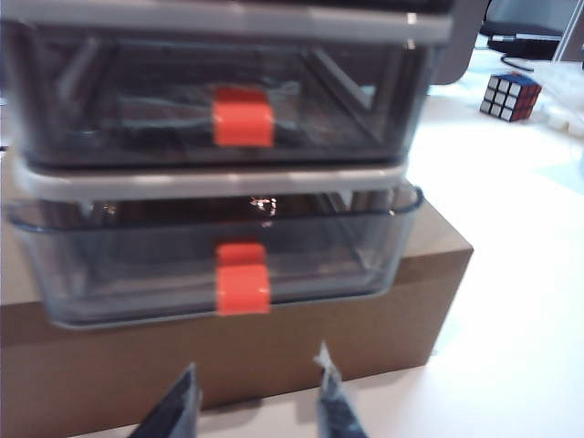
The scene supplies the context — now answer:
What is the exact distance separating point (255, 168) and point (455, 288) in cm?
14.2

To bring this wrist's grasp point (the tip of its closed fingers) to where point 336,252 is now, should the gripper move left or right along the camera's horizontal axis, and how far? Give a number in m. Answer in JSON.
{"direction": "right", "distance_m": 0.024}

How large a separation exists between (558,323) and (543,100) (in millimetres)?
582

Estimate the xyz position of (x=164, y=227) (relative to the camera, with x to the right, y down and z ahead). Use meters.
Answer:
(-0.046, 0.003, 0.142)

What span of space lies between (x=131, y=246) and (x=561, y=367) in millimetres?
278

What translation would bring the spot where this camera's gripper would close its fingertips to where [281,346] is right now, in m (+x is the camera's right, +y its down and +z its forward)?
(0.000, 0.028, 0.121)

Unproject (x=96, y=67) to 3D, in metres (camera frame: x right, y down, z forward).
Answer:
(-0.058, -0.043, 0.118)

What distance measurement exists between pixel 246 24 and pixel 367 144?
6.1cm

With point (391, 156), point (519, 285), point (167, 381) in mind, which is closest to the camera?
point (391, 156)

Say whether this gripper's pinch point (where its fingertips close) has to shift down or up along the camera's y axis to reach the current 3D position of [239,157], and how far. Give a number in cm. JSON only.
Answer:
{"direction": "up", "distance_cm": 5.9}

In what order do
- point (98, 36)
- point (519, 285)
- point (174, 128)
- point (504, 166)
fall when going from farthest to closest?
point (504, 166), point (519, 285), point (174, 128), point (98, 36)

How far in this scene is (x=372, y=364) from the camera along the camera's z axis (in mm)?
247

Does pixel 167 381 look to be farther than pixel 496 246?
No

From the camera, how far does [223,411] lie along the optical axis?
22.6 centimetres

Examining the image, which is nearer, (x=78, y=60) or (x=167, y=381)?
(x=78, y=60)

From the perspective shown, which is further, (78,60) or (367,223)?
(367,223)

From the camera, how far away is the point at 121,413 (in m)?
0.21

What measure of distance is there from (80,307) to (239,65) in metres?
0.10

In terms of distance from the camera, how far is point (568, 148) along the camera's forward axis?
62.9 cm

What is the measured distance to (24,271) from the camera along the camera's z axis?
17.1 centimetres

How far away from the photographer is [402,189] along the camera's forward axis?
0.547 feet

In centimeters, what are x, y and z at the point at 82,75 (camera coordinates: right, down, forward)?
(-6.2, -4.1, 11.8)

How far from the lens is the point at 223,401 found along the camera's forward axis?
9.01 inches

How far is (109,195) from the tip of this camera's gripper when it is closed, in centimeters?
7.6

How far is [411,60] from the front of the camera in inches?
5.48

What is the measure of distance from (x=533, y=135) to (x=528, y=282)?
0.41 metres

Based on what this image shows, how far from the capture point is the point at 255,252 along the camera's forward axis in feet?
0.49
